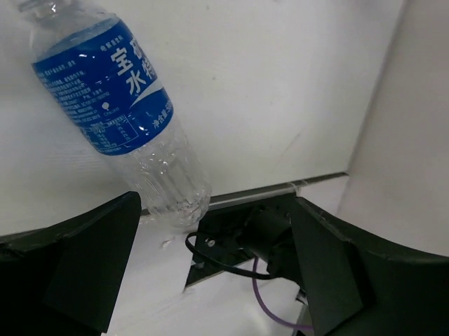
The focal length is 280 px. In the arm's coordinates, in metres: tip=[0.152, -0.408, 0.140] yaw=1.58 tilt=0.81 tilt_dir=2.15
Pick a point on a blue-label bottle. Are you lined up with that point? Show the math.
Blue-label bottle: at (119, 91)
Going straight down, the gripper lands at: (149, 158)
Error right in the picture ≈ -0.016 m
Error up in the picture ≈ 0.050 m
Picture right, in the arm's axes = (cos(yaw), sin(yaw)) = (cos(1.58), sin(1.58)) = (-0.009, 1.000)
Picture up, in the arm's axes = (-sin(yaw), cos(yaw)) = (-1.000, -0.009)
Move = error right * picture right + error up * picture up = -0.016 * (-0.009, 1.000) + 0.050 * (-1.000, -0.009) = (-0.050, -0.016) m
New position = tip + move = (0.152, -0.408) + (-0.050, -0.016) = (0.102, -0.424) m
Length of the move = sqrt((-0.050)^2 + (-0.016)^2) = 0.052 m
Lined up (within 0.02 m)? 0.052 >= 0.02, so no
